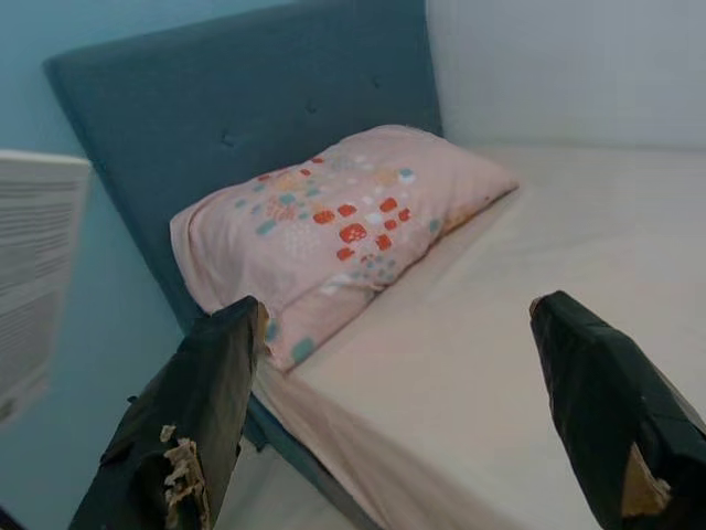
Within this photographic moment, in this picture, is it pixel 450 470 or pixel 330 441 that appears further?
pixel 330 441

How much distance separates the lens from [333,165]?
2.921 ft

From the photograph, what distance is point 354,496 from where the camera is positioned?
0.660m

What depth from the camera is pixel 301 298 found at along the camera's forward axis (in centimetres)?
68.5

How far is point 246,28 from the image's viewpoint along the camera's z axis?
34.09 inches

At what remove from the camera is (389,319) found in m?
0.708

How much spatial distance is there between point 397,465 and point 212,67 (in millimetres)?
746

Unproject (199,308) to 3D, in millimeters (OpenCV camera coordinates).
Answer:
(-306, 100, 894)

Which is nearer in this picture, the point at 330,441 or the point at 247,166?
the point at 330,441

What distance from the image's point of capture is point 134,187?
2.583ft

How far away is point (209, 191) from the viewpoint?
2.857 feet

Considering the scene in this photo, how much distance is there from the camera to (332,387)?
620 mm

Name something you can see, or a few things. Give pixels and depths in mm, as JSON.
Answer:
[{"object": "dark blue headboard", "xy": [254, 98], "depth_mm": 900}]

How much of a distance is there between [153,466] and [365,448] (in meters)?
0.546

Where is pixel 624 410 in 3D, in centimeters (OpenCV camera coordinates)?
(4.2, 2.4, 6.9)

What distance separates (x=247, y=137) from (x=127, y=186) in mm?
249
